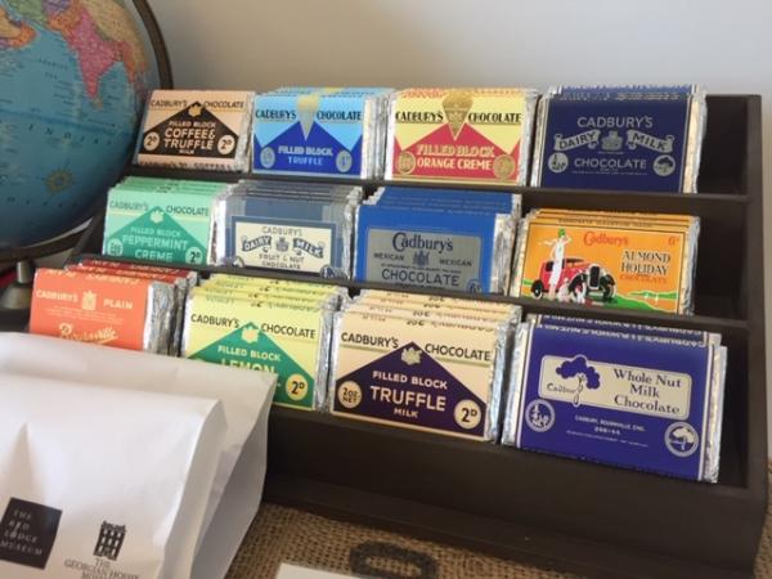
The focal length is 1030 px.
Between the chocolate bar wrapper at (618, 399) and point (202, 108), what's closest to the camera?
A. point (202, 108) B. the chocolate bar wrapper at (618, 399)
B
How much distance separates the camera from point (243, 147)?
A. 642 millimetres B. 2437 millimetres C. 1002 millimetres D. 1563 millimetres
A
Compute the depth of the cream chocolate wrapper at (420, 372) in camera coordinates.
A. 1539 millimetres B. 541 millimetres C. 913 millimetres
B
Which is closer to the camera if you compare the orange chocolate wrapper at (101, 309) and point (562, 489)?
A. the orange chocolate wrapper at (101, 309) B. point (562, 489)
B
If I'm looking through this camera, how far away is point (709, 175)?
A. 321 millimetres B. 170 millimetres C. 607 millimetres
C
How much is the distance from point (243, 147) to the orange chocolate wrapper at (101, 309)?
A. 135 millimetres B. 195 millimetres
A
